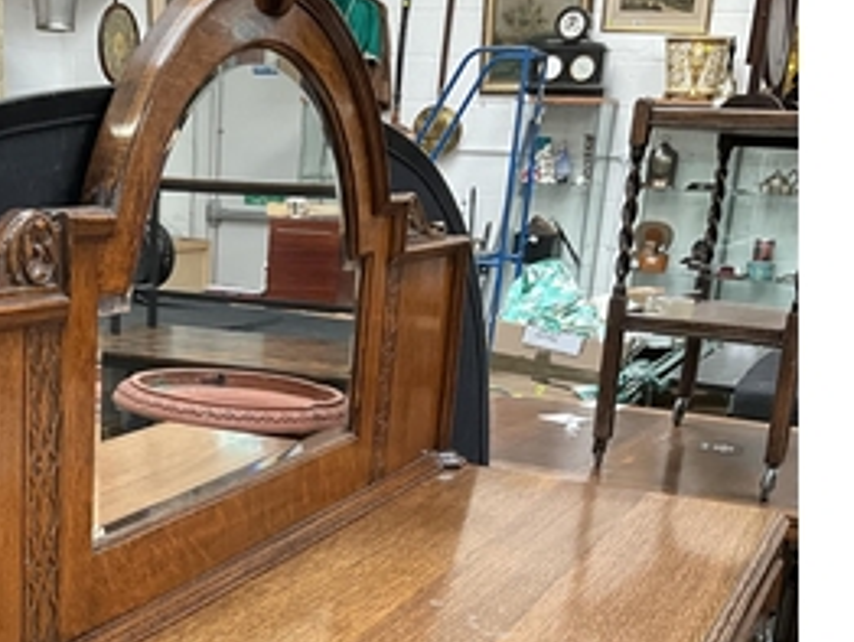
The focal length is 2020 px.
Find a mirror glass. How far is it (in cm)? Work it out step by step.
Location: (226, 301)
Edge pixels: (174, 510), (291, 66)
Size in pixels = √((291 − 174)² + (510 − 66)²) = 459 px
True size ≈ 56.2 cm
Depth = focal length × true size ÷ size in pixels = 2020 × 56.2 ÷ 459 = 247.3 cm
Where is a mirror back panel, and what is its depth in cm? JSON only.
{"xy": [37, 435], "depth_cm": 198.0}
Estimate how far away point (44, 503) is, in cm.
201.1
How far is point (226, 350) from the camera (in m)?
2.597
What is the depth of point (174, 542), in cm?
226.0
